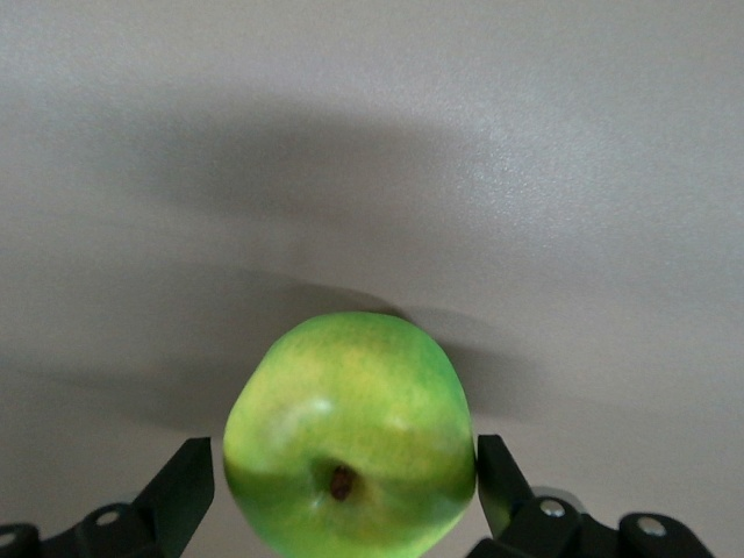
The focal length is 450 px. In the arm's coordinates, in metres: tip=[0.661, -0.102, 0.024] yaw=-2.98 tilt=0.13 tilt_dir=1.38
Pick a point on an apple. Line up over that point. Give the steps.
Apple: at (350, 450)
Going straight down, the gripper lands at: (345, 444)
Gap right in the image: about 0.006 m
Gap up in the image: about 0.024 m
Image right, in the arm's axes = (cos(yaw), sin(yaw)) = (cos(-2.98), sin(-2.98)) = (-0.987, -0.161)
Image up, in the arm's axes = (-sin(yaw), cos(yaw)) = (0.161, -0.987)
Move = gap right * image right + gap up * image up = 0.006 * (-0.987, -0.161) + 0.024 * (0.161, -0.987) = (-0.002, -0.025) m
Target = tip + move = (0.661, -0.102) + (-0.002, -0.025) = (0.659, -0.127) m
Length of the move = sqrt((-0.002)^2 + (-0.025)^2) = 0.025 m
Lined up to begin with (within 0.02 m)? 0.025 >= 0.02, so no
